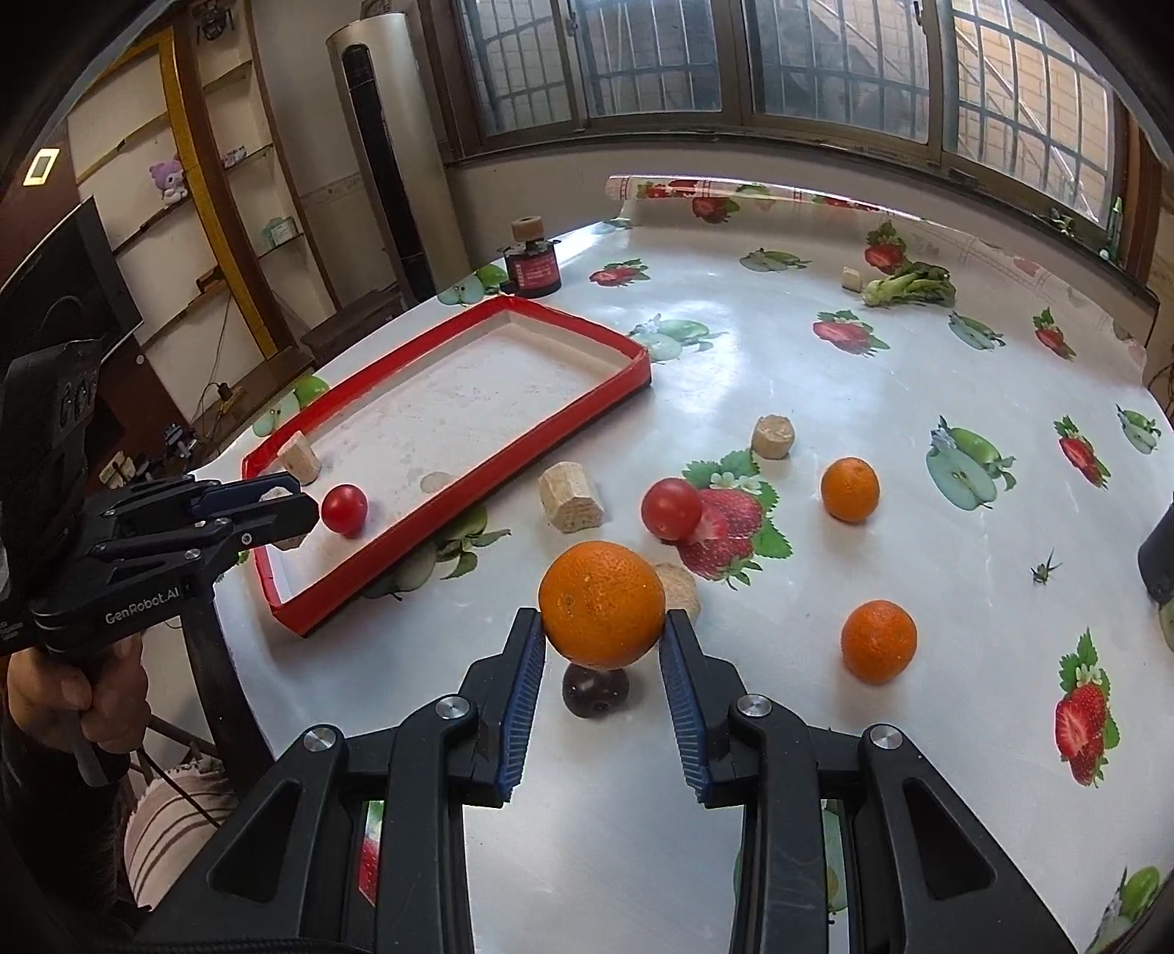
If both were identical tools, which would look smaller to this wrist camera, the red tomato at pixel (670, 508) or the orange at pixel (601, 597)?
(A) the red tomato
(B) the orange
Answer: (A)
Using a heat-style depth colormap where near is light and far is dark, would the orange at pixel (601, 597) or the red tomato at pixel (670, 508) be the darker patch? Choose the orange at pixel (601, 597) or the red tomato at pixel (670, 508).
(A) the orange
(B) the red tomato
Answer: (B)
